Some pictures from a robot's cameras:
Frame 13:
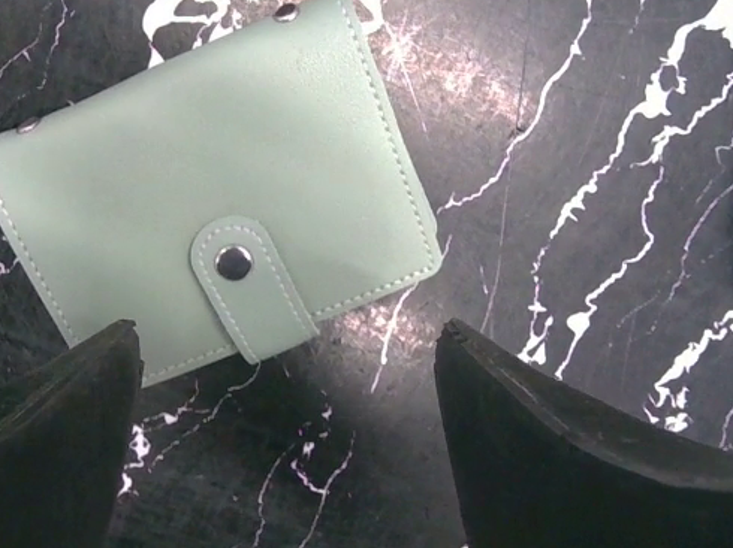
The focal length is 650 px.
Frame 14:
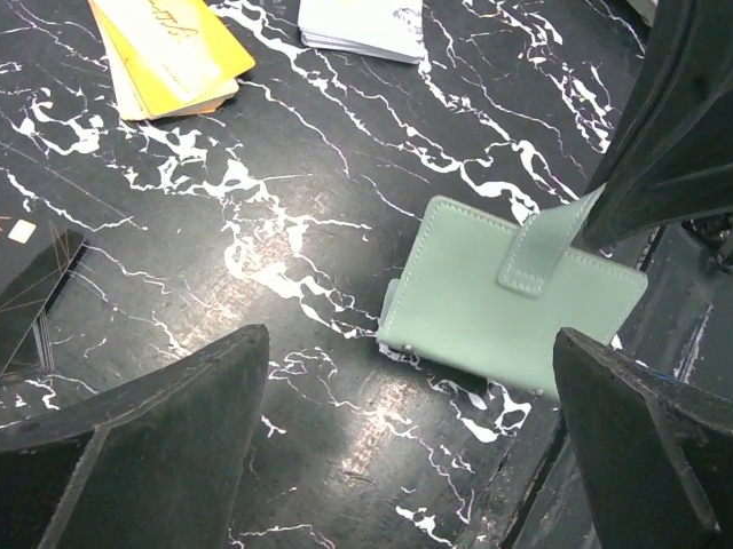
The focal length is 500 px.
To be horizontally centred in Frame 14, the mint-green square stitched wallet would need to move left.
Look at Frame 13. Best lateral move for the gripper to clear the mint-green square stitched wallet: right.
